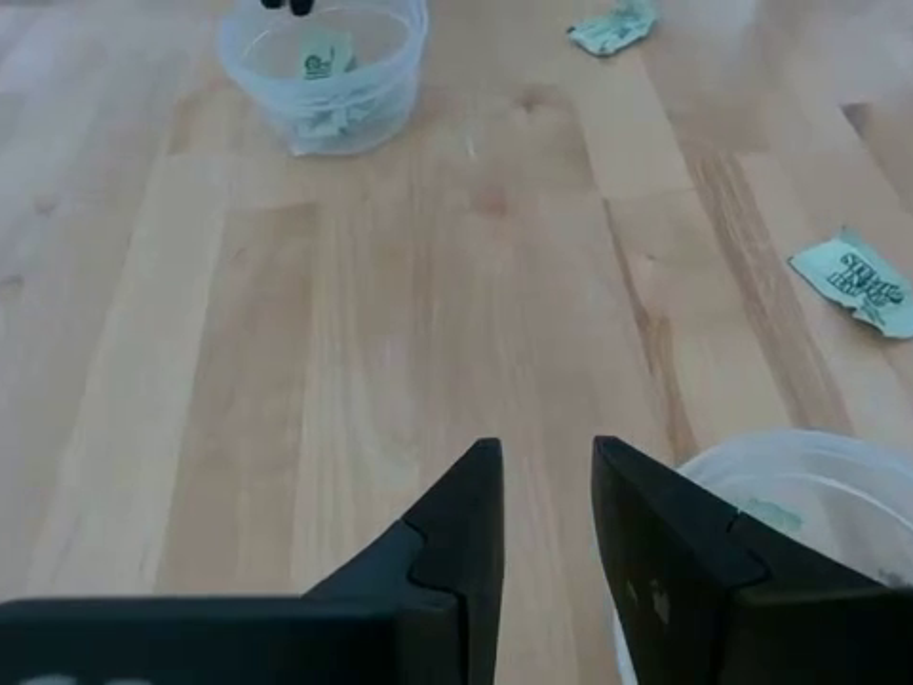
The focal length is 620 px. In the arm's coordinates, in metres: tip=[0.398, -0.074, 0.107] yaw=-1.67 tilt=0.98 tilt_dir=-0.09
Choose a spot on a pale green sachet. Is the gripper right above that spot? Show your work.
Pale green sachet: pixel (843, 267)
Spot straight below the gripper: (527, 607)
Offset right in the image ≈ 0.142 m
Offset up in the image ≈ 0.135 m
Image right, in the arm's axes = (cos(yaw), sin(yaw)) = (cos(-1.67), sin(-1.67)) = (-0.099, -0.995)
Image up, in the arm's axes = (-sin(yaw), cos(yaw)) = (0.995, -0.099)
Move = offset right × image right + offset up × image up = 0.142 × (-0.099, -0.995) + 0.135 × (0.995, -0.099) = (0.120, -0.155) m
Goal = tip + move = (0.398, -0.074) + (0.120, -0.155) = (0.518, -0.229) m
Length of the move = √(0.120² + (-0.155)²) = 0.196 m
Lined up (within 0.02 m)? 0.196 ≥ 0.02, so no
